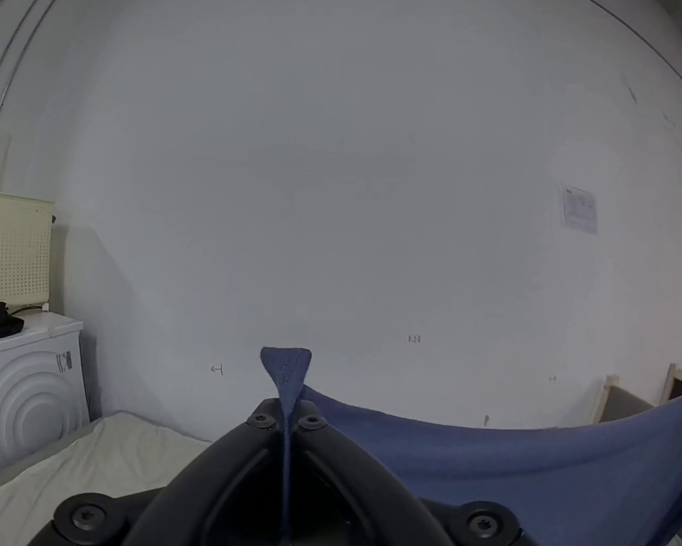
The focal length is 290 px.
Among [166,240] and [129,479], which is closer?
[129,479]

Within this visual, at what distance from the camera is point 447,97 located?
2.838 ft

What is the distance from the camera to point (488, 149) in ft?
2.85

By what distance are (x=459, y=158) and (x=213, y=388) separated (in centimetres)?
116.8

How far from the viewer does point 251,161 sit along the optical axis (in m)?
0.88

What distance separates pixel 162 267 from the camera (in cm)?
89.8

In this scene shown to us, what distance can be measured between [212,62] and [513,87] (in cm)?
120.2

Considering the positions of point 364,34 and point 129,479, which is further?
point 364,34

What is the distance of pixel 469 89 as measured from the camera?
2.829ft

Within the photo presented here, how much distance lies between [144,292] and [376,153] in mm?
972

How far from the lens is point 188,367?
90.1 cm

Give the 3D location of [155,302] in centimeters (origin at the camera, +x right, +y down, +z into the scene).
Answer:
(-68.1, 11.1, 90.1)

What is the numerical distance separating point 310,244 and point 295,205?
0.14 metres

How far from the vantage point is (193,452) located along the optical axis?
72.1cm

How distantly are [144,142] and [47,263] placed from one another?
2.249 feet

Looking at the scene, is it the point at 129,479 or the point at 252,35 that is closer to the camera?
the point at 129,479

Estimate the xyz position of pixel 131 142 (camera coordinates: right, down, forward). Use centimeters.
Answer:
(-84.6, -56.0, 88.8)

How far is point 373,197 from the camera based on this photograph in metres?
0.88

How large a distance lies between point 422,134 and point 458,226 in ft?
1.06

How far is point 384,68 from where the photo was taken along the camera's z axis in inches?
34.00

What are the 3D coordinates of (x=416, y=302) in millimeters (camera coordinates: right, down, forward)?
(239, 90, 884)
